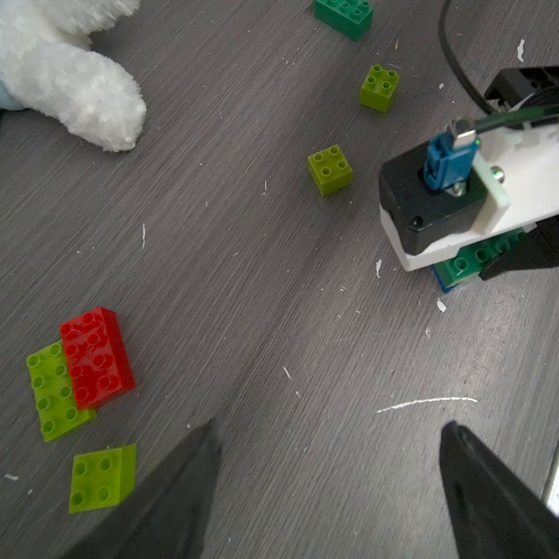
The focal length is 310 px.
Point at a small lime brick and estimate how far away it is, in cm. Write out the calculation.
Location: (330, 169)
Opposite edges: (321, 151), (339, 189)
Span in the image = √((339 − 321)² + (189 − 151)²) = 42 px
True span ≈ 3.6 cm
Distance from the camera = focal length × true span / span in the image = 310 × 3.6 / 42 = 26.6 cm
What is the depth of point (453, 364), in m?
0.25
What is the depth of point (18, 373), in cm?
24.5
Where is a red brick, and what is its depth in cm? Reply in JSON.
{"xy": [97, 358], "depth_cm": 22.8}
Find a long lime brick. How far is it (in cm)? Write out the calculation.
Location: (49, 401)
Opposite edges: (33, 353), (73, 430)
Span in the image = √((73 − 33)² + (430 − 353)²) = 87 px
True span ≈ 6.5 cm
Distance from the camera = focal length × true span / span in the image = 310 × 6.5 / 87 = 23.2 cm
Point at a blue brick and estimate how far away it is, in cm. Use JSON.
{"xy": [447, 284], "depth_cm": 22.7}
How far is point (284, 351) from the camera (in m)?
0.25
